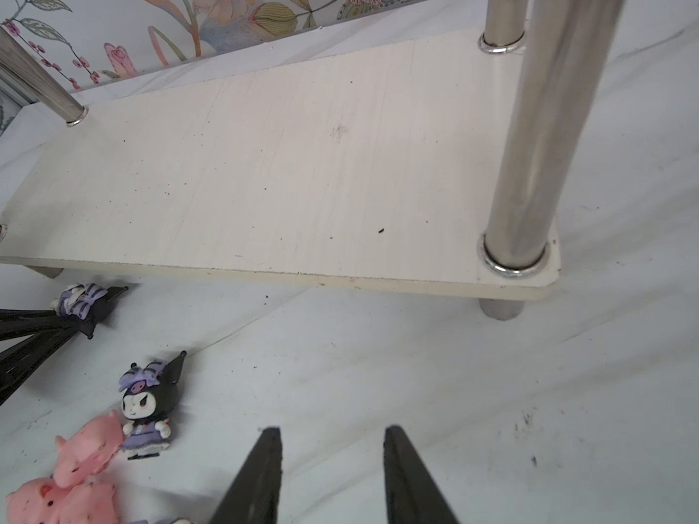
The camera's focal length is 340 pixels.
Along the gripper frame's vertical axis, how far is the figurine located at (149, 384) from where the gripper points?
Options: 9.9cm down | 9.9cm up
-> 9.9cm down
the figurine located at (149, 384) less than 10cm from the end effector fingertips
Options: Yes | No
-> No
